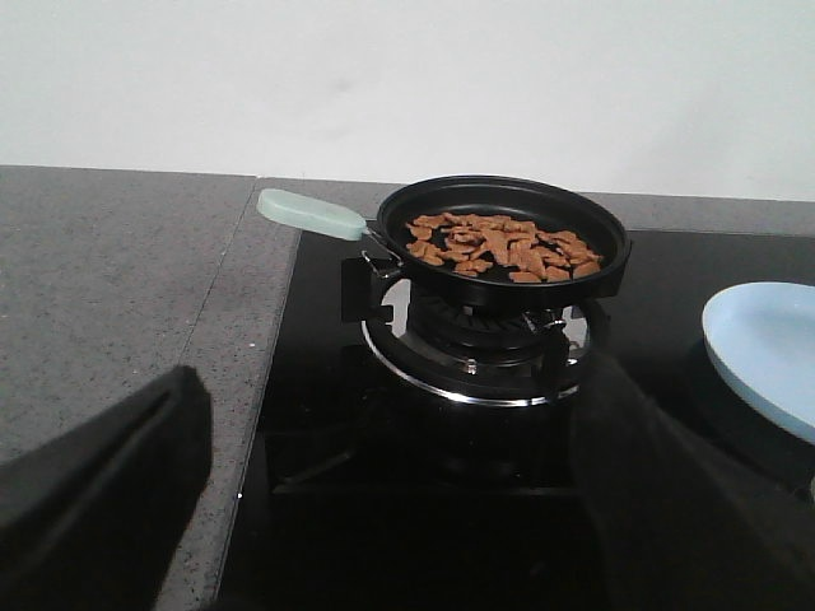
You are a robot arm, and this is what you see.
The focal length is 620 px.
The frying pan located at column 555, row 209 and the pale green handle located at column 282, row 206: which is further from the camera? frying pan
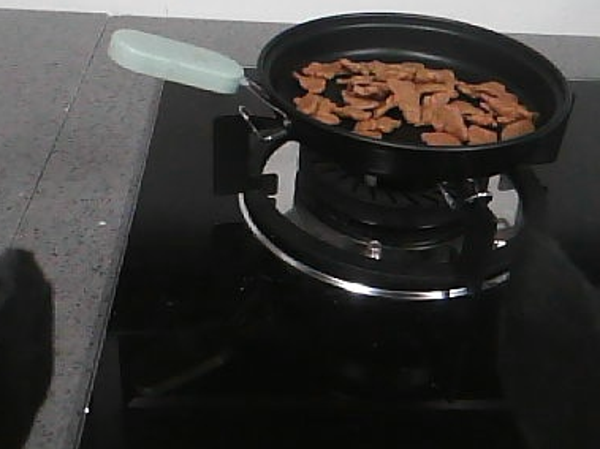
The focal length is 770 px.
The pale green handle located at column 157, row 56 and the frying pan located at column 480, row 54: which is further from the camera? frying pan
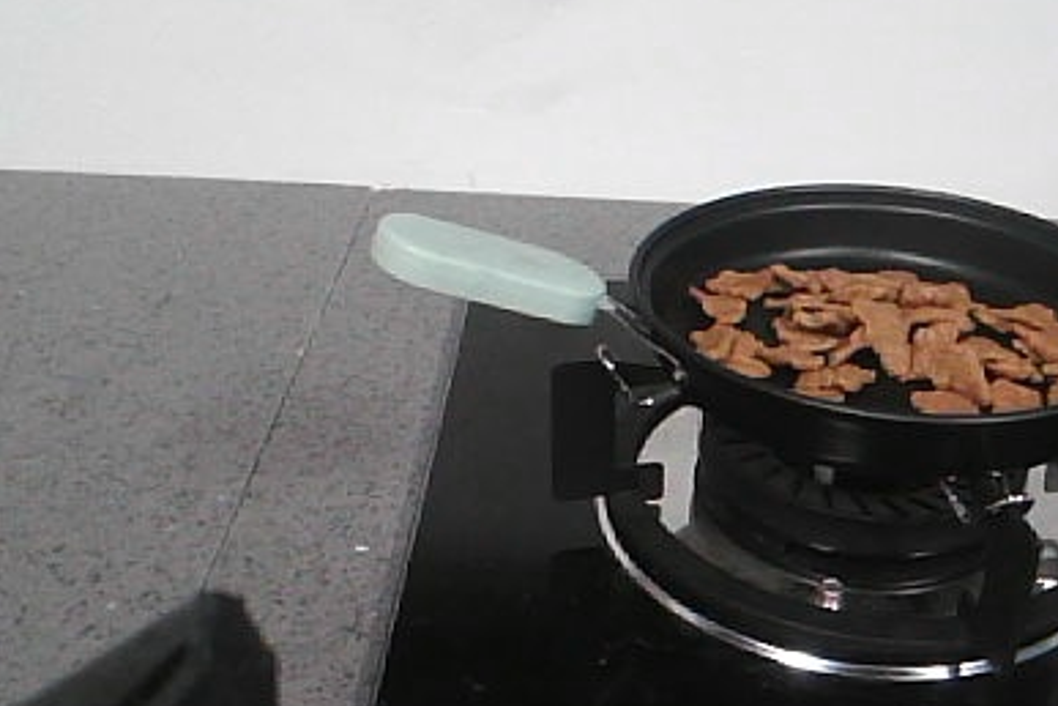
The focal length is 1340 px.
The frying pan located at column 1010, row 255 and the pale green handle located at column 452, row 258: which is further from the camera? frying pan
